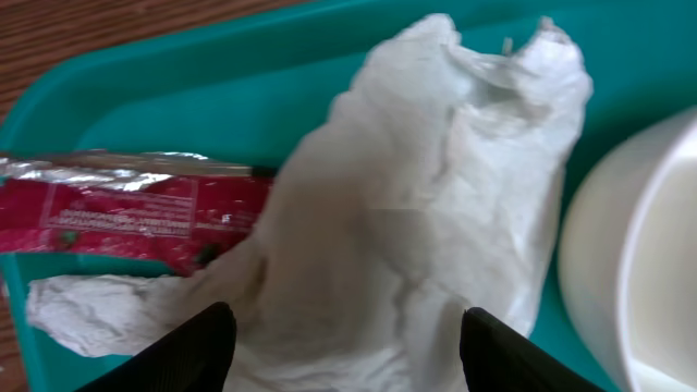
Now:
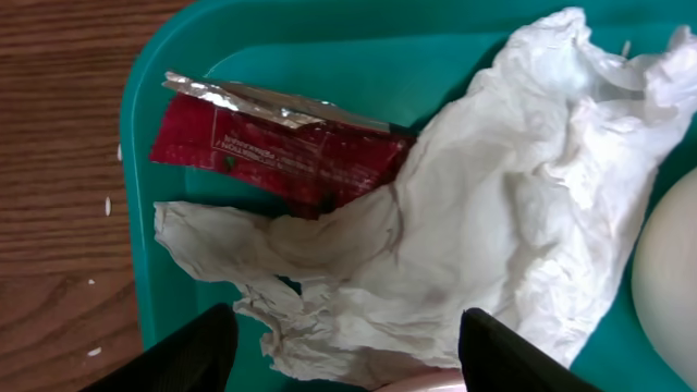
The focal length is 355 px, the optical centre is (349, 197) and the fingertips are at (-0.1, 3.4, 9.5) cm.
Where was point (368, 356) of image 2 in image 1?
out of view
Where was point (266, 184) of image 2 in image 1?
[123, 251]
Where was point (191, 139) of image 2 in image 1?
[17, 222]
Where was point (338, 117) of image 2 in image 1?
[189, 169]
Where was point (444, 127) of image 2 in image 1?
[298, 165]
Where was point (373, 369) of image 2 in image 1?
out of view
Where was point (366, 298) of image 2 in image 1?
[246, 355]
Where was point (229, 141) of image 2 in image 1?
[70, 214]
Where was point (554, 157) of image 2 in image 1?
[431, 175]
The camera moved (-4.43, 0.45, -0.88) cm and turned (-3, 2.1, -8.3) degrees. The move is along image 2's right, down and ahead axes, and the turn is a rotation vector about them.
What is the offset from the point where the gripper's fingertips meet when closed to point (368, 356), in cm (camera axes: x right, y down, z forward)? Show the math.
Same point in image 1: out of view, so can't triangulate
Estimated depth ~ 12.6 cm
Right of the camera = (x - centre x) * depth / focal length = (368 - 349) * 12.6 / 355 = 0.7 cm
Down from the camera = (y - centre y) * depth / focal length = (356 - 197) * 12.6 / 355 = 5.6 cm
From the fingertips = (right, down, depth) - fingertips = (0.7, 5.6, 12.6) - (-0.1, 3.4, 9.5) = (0.8, 2.2, 3.1) cm
Between the fingers? no
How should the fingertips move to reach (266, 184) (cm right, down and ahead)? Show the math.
Same point in image 1: (123, 251)
Lens distortion: small
Corrected for the turn = (123, 251) rotated by (3, -2.1, 8.3) degrees = (101, 199)
Parallax in x = 101 - 266 = -165 px
Pixels from centre = 101 - 349 = -248 px
Depth = (focal length * move right - pixels from centre * move ahead) / parallax = (355 * (-4.43) - (-248) * (-0.88)) / (-165) = (-1572.65 - 218.24) / (-165) = -1790.89 / (-165) = 10.9 cm
Right of the camera = (x - centre x) * depth / focal length = (266 - 349) * 10.9 / 355 = -2.5 cm
Down from the camera = (y - centre y) * depth / focal length = (184 - 197) * 10.9 / 355 = -0.4 cm
From the fingertips = (right, down, depth) - fingertips = (-2.5, -0.4, 10.9) - (-0.1, 3.4, 9.5) = (-2.4, -3.8, 1.4) cm
Between the fingers? no
